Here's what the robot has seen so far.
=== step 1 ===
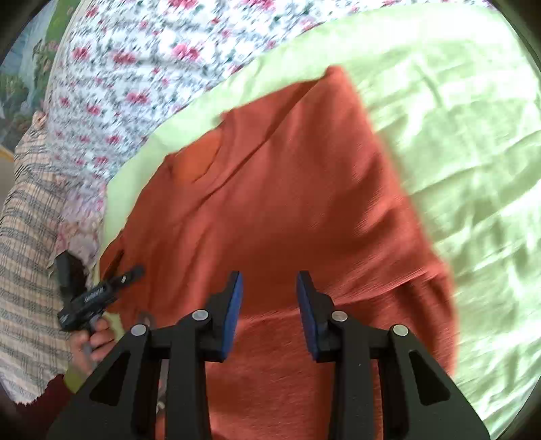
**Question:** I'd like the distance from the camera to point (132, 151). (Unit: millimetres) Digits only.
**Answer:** 437

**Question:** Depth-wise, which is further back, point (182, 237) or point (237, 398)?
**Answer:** point (182, 237)

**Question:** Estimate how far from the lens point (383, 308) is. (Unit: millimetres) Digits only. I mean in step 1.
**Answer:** 107

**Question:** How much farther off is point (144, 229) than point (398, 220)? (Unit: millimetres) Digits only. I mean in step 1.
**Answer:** 209

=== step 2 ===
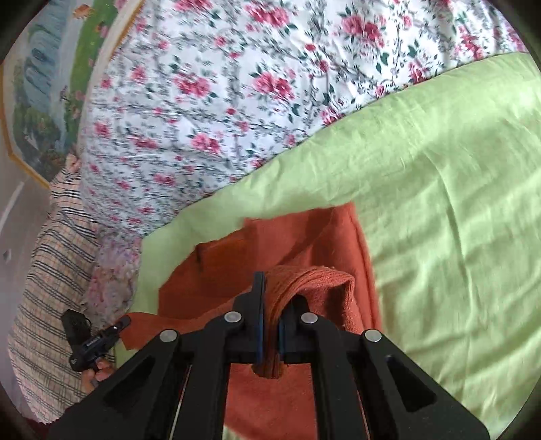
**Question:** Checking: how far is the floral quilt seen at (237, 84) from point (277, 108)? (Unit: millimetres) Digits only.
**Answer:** 66

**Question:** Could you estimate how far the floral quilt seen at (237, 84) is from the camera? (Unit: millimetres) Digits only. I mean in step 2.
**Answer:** 236

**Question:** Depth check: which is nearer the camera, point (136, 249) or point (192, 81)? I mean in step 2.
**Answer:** point (192, 81)

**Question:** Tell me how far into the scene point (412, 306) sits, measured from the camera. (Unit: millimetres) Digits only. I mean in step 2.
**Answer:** 133

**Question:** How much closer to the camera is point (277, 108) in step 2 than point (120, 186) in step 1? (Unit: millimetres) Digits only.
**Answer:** 234

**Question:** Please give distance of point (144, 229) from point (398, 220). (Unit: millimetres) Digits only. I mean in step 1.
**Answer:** 367

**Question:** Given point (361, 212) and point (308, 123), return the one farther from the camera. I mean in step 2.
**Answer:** point (308, 123)

